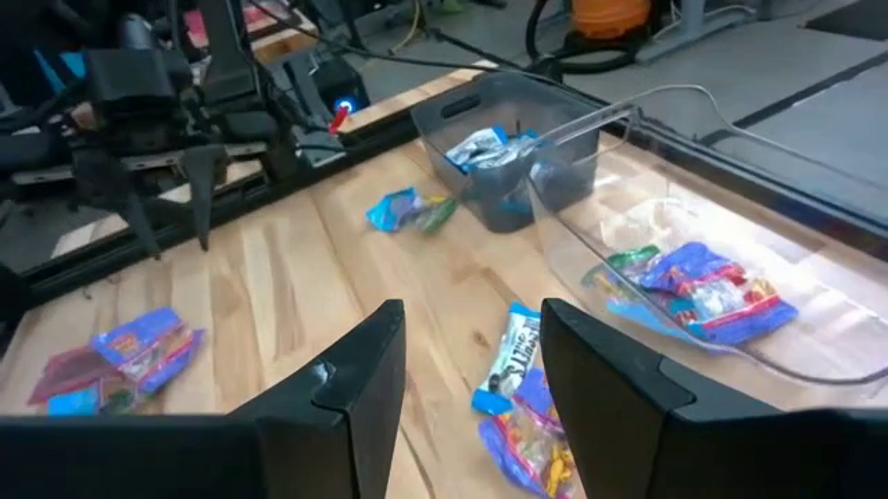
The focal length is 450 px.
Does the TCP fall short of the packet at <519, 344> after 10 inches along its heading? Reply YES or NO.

NO.

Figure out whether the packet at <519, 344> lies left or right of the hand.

right

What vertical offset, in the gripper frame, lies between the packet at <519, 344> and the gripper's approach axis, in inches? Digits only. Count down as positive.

5.0

